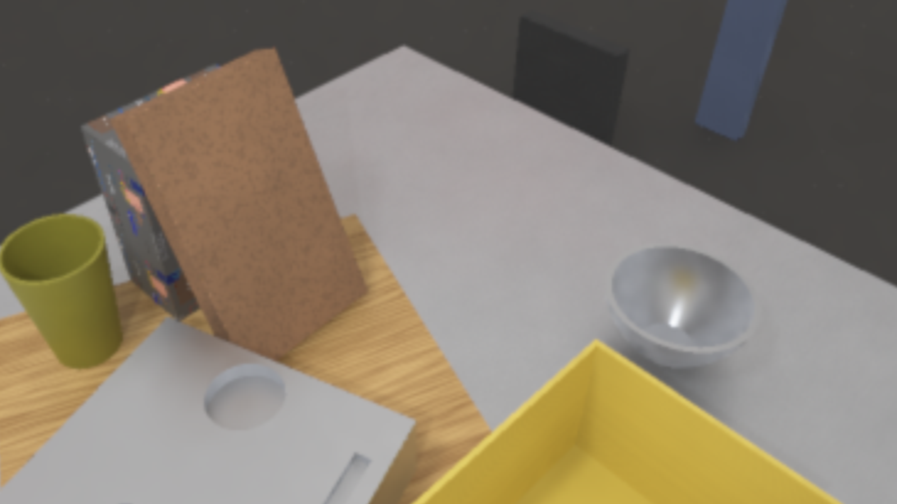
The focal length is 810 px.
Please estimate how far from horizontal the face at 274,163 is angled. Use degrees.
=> 66 deg
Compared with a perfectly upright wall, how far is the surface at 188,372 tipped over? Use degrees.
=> 90 deg
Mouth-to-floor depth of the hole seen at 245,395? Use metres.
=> 0.012 metres
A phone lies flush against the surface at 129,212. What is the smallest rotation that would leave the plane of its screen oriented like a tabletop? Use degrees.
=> 90 deg
